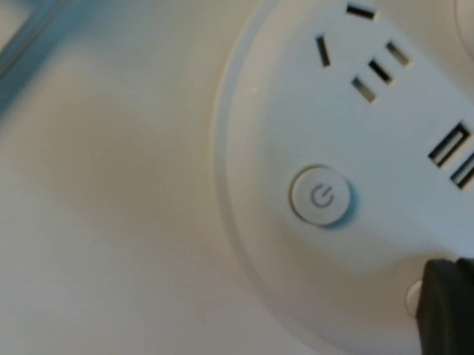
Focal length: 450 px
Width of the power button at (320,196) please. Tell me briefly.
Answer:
About 1.5 cm, judging by the image.
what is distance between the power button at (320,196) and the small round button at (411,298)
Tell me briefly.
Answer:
Somewhere around 3.6 cm.
